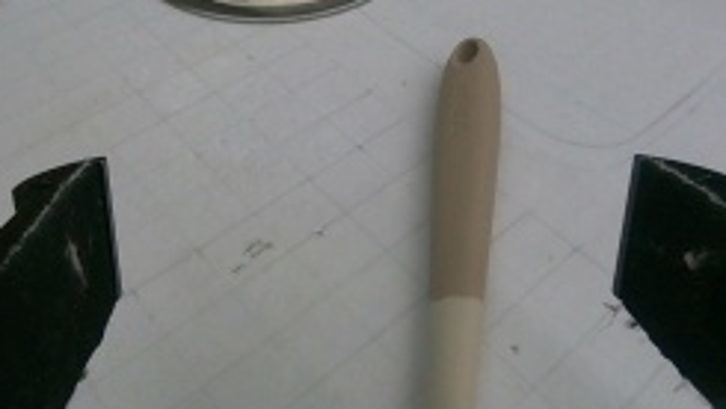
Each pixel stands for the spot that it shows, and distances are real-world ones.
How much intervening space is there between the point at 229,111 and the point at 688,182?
18.9 cm

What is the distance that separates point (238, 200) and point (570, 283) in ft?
0.361

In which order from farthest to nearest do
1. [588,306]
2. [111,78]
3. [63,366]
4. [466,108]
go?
[111,78]
[466,108]
[588,306]
[63,366]

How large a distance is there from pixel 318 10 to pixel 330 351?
0.525 feet

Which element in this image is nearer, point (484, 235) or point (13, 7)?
point (484, 235)

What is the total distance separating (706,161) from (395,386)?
144 millimetres

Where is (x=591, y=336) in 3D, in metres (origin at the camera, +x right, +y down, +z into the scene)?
(0.066, 0.038, 0.197)

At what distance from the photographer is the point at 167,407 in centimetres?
17.5

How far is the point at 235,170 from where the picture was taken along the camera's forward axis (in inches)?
8.93

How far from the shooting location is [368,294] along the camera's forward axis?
20.0 centimetres

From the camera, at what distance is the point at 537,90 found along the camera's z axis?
0.858 feet

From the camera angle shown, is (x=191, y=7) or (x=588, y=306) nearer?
(x=588, y=306)

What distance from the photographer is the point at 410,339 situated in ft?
0.631

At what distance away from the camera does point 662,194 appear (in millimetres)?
88

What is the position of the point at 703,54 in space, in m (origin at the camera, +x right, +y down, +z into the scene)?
(0.142, -0.063, 0.281)

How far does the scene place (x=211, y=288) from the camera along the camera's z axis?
0.198 meters

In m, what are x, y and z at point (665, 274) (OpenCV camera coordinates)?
(0.039, 0.009, 0.089)

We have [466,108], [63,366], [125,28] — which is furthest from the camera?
[125,28]

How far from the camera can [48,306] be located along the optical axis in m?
0.075

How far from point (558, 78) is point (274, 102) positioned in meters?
0.115

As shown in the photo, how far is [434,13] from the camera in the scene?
0.290 meters

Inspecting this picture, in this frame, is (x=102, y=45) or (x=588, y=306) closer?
(x=588, y=306)

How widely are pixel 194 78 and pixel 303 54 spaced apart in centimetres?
4.7
